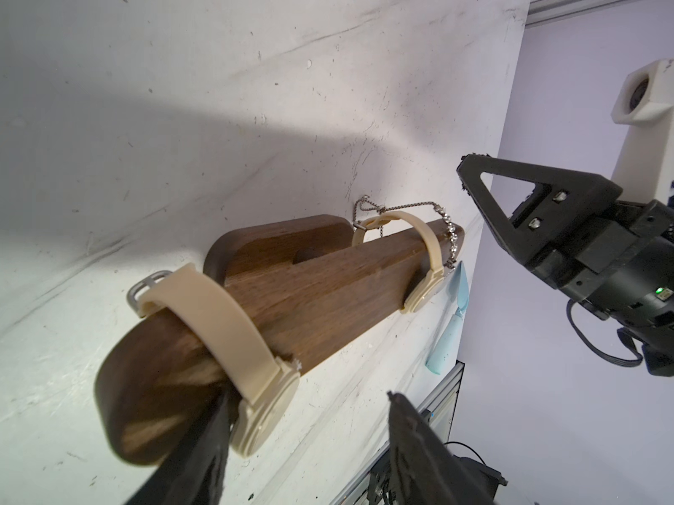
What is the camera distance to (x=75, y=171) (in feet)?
0.364

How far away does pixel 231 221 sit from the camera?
0.173 m

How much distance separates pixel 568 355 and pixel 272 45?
740 mm

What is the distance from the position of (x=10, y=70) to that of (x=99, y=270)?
7.7 cm

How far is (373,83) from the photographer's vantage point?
252mm

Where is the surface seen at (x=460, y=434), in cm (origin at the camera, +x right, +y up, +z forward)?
(31.4, -44.1, 76.9)

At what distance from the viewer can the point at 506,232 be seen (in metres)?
0.217

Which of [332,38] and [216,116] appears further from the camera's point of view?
[332,38]

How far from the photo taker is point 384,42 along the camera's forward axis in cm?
25.2

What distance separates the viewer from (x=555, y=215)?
0.666 ft

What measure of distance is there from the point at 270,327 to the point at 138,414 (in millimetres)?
42

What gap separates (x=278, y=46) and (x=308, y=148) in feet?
0.204

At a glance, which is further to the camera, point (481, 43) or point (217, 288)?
point (481, 43)

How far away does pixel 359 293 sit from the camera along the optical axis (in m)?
0.140

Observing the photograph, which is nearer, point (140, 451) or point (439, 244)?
point (140, 451)

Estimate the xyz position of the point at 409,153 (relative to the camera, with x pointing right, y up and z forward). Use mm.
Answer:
(79, 104, 325)

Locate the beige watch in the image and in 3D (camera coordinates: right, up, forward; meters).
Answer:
(216, 314), at (-0.036, -0.017, 0.081)

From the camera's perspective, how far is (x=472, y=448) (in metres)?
0.752

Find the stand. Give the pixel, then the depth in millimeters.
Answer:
[309,288], 114 millimeters
